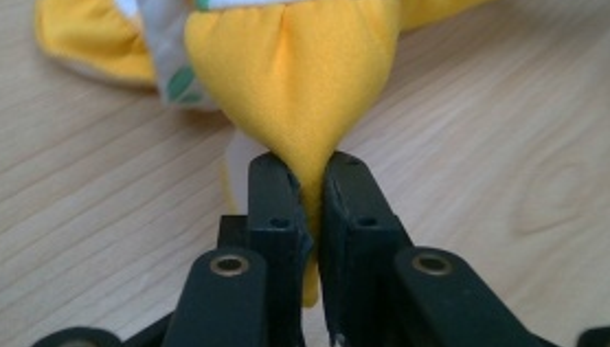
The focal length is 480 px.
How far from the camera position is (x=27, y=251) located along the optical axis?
145mm

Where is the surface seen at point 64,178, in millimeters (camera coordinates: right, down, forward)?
(-85, 2, 160)

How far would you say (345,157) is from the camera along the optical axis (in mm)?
103

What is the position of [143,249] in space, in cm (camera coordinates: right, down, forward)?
(-5.3, 2.5, 15.3)

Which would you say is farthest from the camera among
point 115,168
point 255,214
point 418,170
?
point 418,170

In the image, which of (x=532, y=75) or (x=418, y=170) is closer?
(x=418, y=170)

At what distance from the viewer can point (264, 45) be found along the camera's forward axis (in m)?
0.10

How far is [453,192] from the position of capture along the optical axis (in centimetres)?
18.4

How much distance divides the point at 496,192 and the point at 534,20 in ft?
0.34

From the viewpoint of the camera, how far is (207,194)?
0.546 feet

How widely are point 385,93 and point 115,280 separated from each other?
12.8 cm

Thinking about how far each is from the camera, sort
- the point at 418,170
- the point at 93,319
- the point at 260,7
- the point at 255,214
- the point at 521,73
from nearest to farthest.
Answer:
the point at 255,214, the point at 260,7, the point at 93,319, the point at 418,170, the point at 521,73

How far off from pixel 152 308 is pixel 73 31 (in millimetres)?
113

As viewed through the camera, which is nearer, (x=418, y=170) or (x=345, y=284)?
(x=345, y=284)

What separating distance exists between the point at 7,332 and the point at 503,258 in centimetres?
16.2

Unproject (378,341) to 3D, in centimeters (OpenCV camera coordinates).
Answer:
(1.2, 2.8, 8.2)

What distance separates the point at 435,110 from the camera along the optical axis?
203 mm

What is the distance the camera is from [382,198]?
0.09 meters

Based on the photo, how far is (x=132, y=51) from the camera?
18.3cm

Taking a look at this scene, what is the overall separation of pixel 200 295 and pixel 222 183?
106mm

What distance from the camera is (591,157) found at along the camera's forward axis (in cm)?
20.3

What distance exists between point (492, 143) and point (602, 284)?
0.202 ft

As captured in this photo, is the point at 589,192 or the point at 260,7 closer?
the point at 260,7
